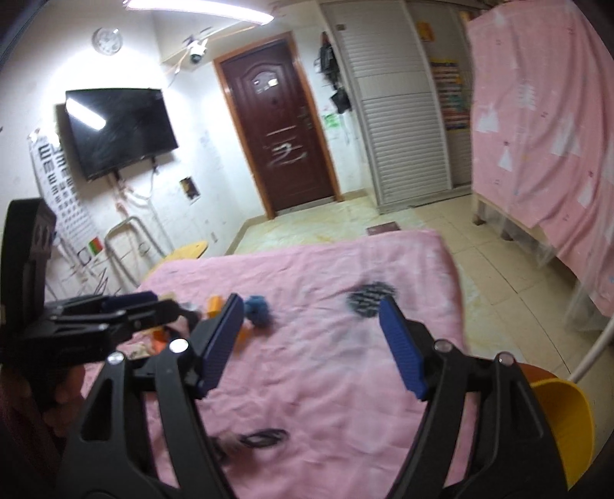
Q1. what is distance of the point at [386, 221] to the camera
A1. 1.98 m

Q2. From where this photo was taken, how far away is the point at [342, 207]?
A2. 2.49 m

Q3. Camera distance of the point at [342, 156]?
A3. 2.44 m

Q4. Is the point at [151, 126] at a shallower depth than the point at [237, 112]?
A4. yes

